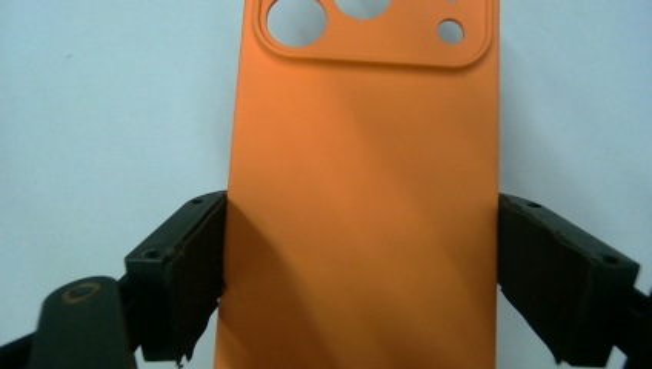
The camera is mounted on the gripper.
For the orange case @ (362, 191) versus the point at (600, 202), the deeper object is the point at (600, 202).
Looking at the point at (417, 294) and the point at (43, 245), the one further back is the point at (43, 245).
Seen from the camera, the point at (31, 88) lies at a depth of 5.8 inches.
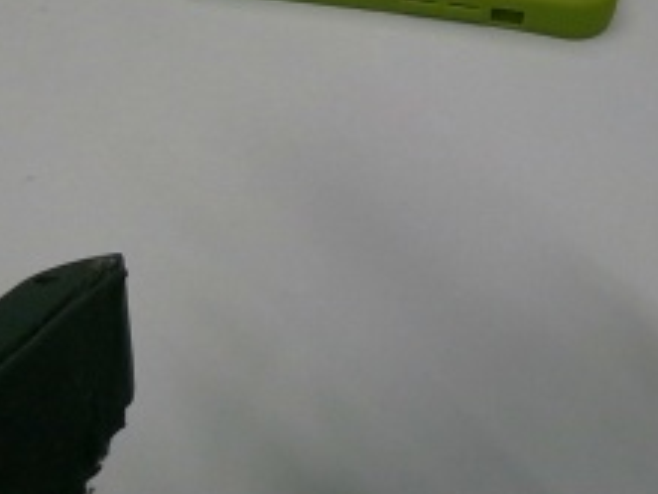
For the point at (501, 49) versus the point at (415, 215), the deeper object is the point at (501, 49).
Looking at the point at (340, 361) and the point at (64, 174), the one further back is the point at (64, 174).
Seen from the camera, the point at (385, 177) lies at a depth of 6.9 inches.
